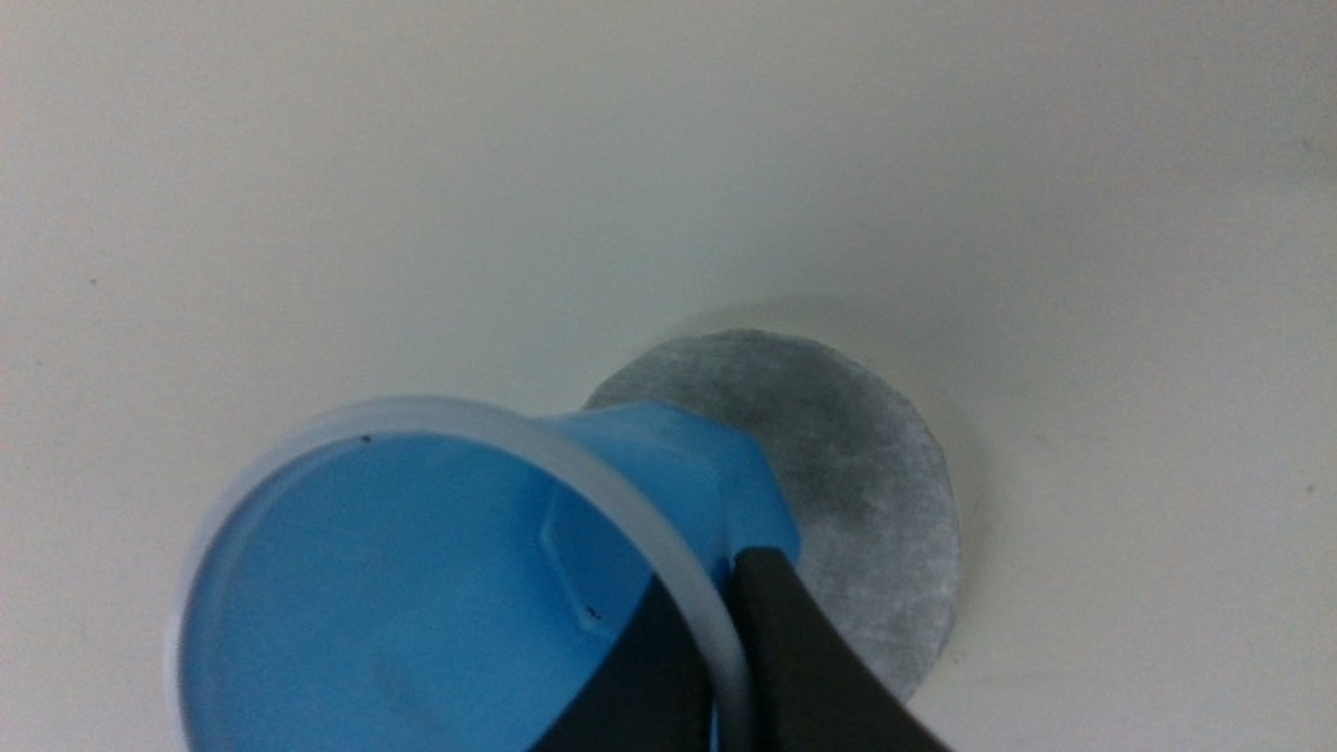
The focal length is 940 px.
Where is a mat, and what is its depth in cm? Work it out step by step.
Pixel: (857, 460)
Edge pixels: (676, 339), (956, 597)
Size in pixels = √((956 - 676)² + (597 - 339)²) = 381 px
True size ≈ 7.7 cm
Distance from the camera = focal length × true size / size in pixels = 940 × 7.7 / 381 = 19.0 cm
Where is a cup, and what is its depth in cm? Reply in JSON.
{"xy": [418, 585], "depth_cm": 14.9}
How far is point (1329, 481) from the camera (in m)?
0.174
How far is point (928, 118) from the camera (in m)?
0.200
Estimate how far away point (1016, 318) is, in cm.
19.1
